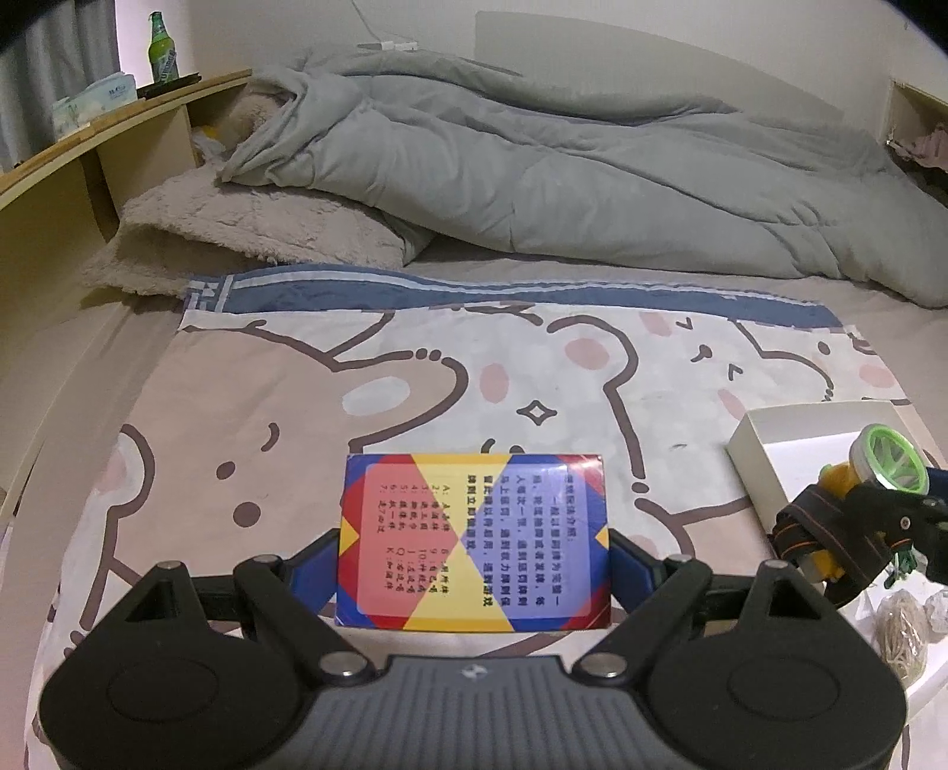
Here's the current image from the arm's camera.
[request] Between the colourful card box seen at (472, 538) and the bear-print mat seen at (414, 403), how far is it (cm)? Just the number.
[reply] 29.6
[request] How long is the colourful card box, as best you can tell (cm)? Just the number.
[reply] 8.3
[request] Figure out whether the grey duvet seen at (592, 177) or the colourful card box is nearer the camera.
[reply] colourful card box
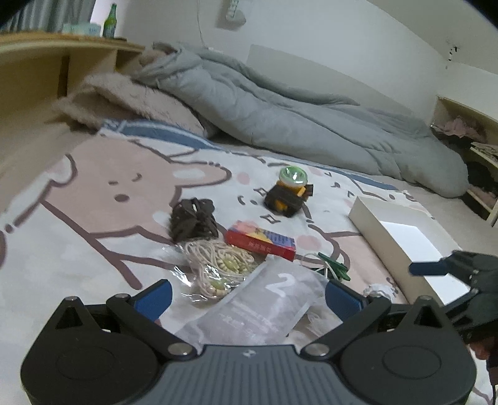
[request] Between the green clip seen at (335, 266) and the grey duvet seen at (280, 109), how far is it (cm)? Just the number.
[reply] 68.2
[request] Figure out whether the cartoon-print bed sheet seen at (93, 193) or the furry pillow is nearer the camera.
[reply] cartoon-print bed sheet
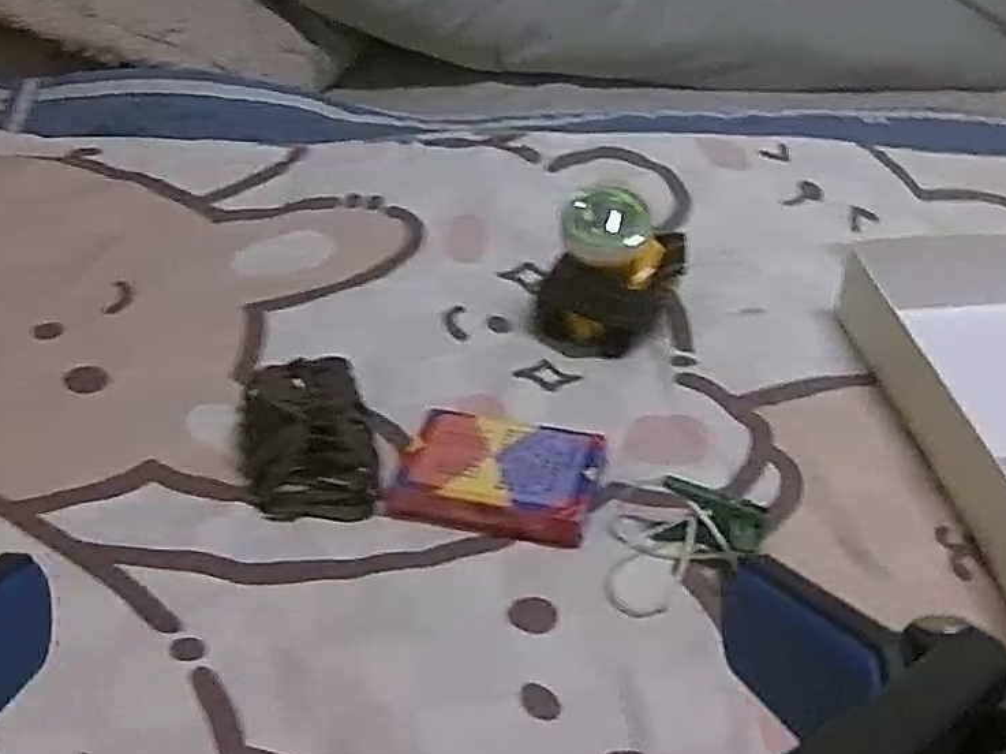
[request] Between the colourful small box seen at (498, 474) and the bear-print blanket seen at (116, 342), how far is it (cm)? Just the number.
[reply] 23.4
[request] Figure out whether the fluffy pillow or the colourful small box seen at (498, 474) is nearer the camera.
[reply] colourful small box
